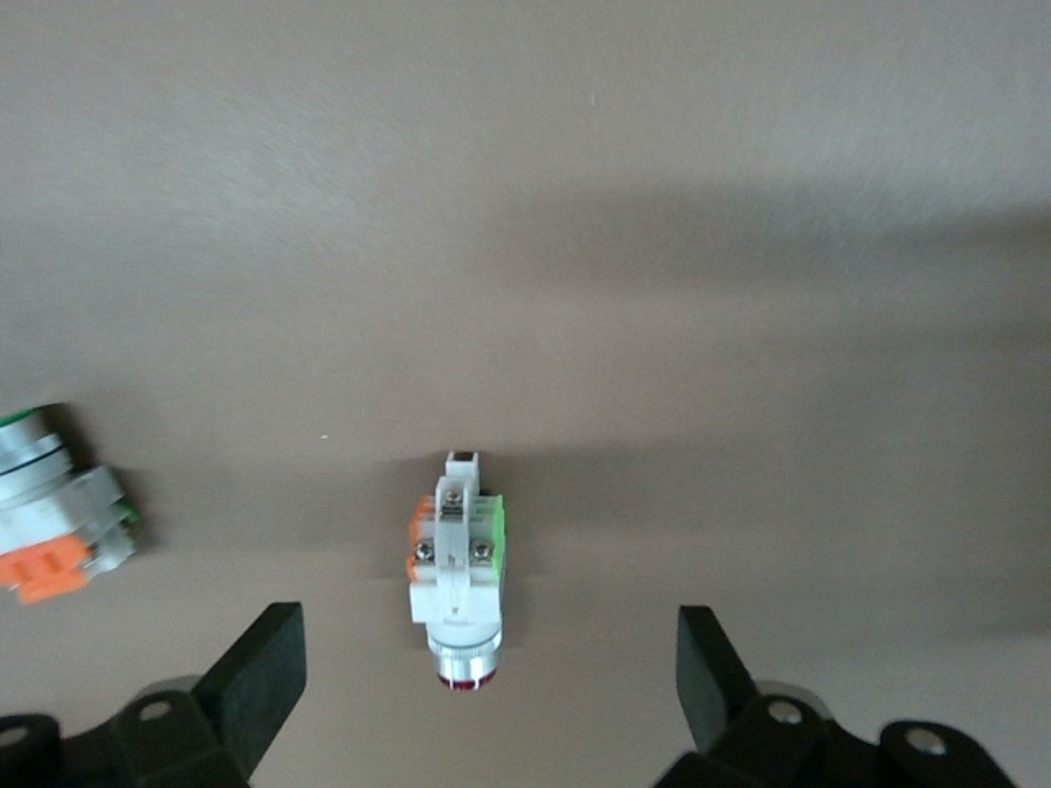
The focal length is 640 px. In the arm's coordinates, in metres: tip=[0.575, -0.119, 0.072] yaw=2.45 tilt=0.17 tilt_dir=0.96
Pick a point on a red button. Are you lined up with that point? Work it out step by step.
Red button: pixel (458, 570)
Going straight down, the gripper lands at: (497, 552)
Error right in the picture ≈ -0.012 m
Error up in the picture ≈ -0.004 m
Picture right, in the arm's axes = (cos(yaw), sin(yaw)) = (cos(2.45), sin(2.45)) = (-0.770, 0.638)
Picture up, in the arm's axes = (-sin(yaw), cos(yaw)) = (-0.638, -0.770)
Move = error right * picture right + error up * picture up = -0.012 * (-0.770, 0.638) + (-0.004) * (-0.638, -0.770) = (0.012, -0.005) m
New position = tip + move = (0.575, -0.119) + (0.012, -0.005) = (0.587, -0.124) m
Length of the move = sqrt(0.012^2 + (-0.005)^2) = 0.013 m
Lined up (within 0.02 m)? 0.013 < 0.02, so yes
